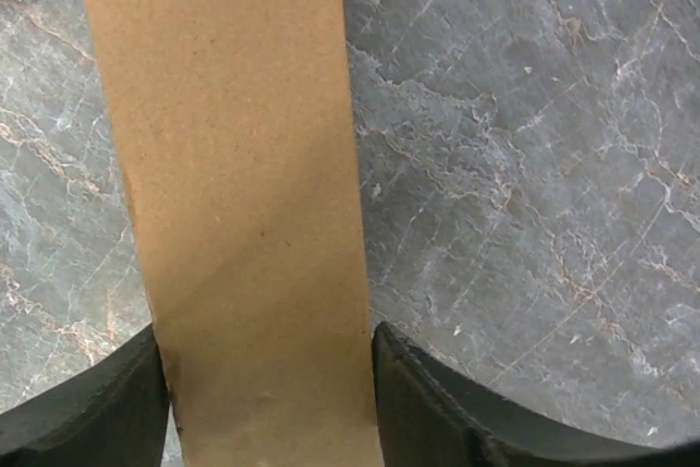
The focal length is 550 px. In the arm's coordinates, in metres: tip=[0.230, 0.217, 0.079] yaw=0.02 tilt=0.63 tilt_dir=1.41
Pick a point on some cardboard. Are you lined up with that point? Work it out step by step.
Cardboard: at (218, 35)
Where the gripper would land if it went straight down: (271, 331)
Gap right in the image ≈ -0.014 m
Gap up in the image ≈ 0.072 m
Image right, in the arm's axes = (cos(yaw), sin(yaw)) = (cos(0.02), sin(0.02)) = (1.000, 0.020)
Image up, in the arm's axes = (-sin(yaw), cos(yaw)) = (-0.020, 1.000)
Move = gap right × image right + gap up × image up = -0.014 × (1.000, 0.020) + 0.072 × (-0.020, 1.000) = (-0.015, 0.072) m
New position = tip + move = (0.230, 0.217) + (-0.015, 0.072) = (0.215, 0.289) m
Length of the move = √((-0.015)² + 0.072²) = 0.074 m
Lined up (within 0.02 m)? 0.074 ≥ 0.02, so no
